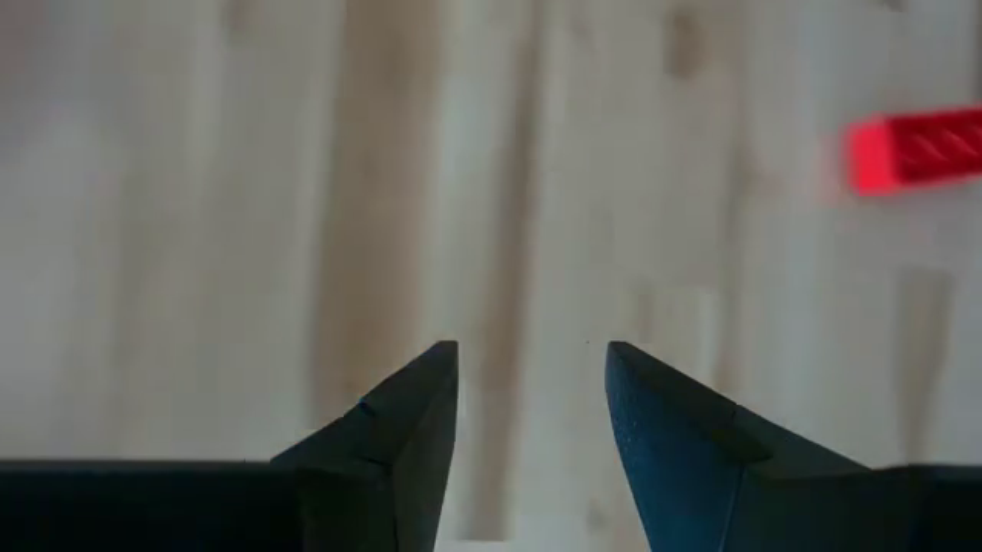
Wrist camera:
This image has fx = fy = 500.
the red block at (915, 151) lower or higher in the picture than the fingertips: Higher.
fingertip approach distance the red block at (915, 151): 14.8 cm.
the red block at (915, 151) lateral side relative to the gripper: Right.
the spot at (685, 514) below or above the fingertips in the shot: Below.
